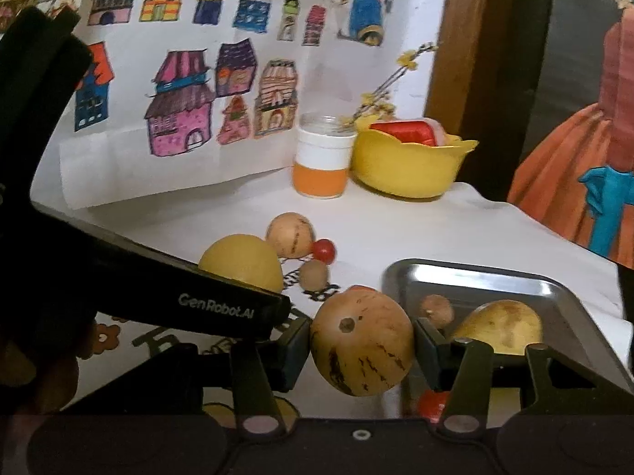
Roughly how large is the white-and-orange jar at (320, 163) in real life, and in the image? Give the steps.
Actual size ≈ 11.5 cm
Endpoints: (315, 197), (329, 116)
Apparent size = sqrt((329 - 315)^2 + (197 - 116)^2) = 82 px
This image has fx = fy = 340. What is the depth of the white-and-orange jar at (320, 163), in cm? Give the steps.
Depth = focal length * actual size / apparent size = 340 * 11.5 / 82 = 47.7 cm
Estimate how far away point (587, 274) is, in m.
0.402
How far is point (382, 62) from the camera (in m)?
0.564
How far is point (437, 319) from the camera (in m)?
0.252
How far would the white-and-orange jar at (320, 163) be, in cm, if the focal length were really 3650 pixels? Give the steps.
Depth = focal length * actual size / apparent size = 3650 * 11.5 / 82 = 511.9 cm
